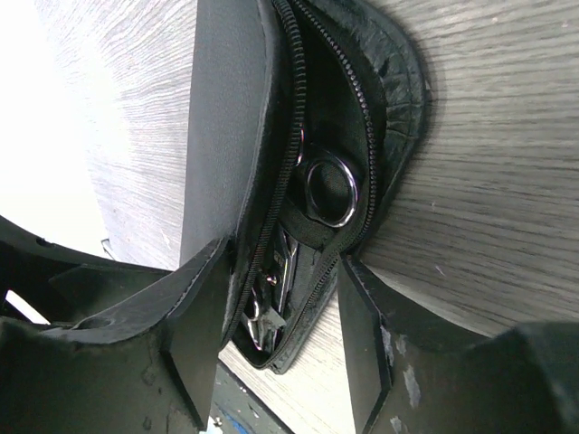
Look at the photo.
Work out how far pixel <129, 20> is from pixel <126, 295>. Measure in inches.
About 7.3 inches apart.
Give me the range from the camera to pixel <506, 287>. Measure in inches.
4.1 inches, roughly.
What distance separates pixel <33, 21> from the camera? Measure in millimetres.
567 millimetres from the camera.
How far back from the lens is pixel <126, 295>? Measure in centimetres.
Pixel <126, 295> sits about 22.1 centimetres away.
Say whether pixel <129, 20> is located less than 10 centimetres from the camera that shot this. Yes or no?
no
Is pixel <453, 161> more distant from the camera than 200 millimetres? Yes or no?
no
